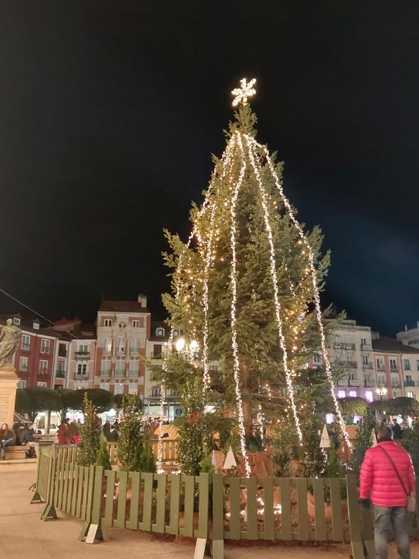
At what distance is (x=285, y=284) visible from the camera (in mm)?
13612

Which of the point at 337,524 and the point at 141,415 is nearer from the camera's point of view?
the point at 337,524

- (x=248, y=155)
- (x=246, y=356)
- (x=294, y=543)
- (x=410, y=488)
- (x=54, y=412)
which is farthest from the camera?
(x=54, y=412)

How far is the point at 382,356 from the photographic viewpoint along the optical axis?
65804mm

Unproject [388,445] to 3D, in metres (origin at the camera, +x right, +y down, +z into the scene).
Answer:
(2.16, 2.01, 5.68)

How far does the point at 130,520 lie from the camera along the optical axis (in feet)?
20.8

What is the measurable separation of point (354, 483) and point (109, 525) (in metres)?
3.38

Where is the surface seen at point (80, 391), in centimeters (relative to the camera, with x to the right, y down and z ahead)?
(-1188, 1030, 4283)

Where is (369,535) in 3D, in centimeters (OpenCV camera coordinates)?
(199, 320, 585)

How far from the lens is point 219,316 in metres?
13.3

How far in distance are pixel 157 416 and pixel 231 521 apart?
143 feet

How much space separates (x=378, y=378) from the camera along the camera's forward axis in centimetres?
6403

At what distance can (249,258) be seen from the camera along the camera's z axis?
13.6m

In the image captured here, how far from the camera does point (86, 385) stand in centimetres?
5389

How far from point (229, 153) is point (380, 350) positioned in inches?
2261

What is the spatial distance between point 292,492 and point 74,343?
5227 cm

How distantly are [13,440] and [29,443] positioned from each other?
0.98 m

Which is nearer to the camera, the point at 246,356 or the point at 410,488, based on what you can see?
the point at 410,488

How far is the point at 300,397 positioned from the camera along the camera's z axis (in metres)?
11.4

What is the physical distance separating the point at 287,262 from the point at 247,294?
1.68 meters

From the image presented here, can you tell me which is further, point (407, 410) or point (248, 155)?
point (407, 410)

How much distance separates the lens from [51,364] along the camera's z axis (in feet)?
171

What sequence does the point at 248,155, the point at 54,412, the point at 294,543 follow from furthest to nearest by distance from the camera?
1. the point at 54,412
2. the point at 248,155
3. the point at 294,543
